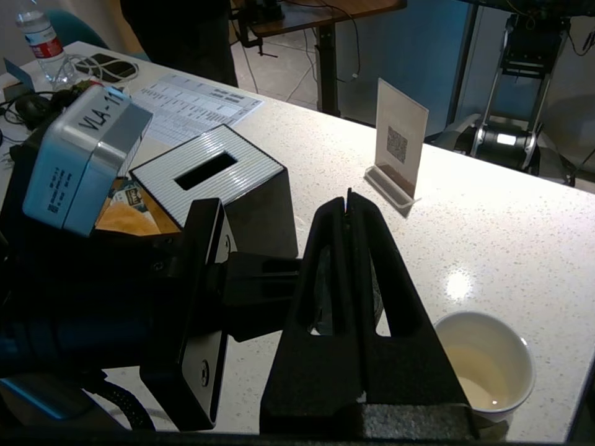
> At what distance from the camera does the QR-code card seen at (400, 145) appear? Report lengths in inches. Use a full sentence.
The range from the camera to the QR-code card seen at (400, 145) is 22.2 inches.
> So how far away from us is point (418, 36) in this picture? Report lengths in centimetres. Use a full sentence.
Point (418, 36) is at a depth of 162.4 centimetres.
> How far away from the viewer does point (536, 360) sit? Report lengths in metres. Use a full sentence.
The camera is separated from point (536, 360) by 0.416 metres.
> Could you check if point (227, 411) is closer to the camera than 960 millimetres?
Yes.
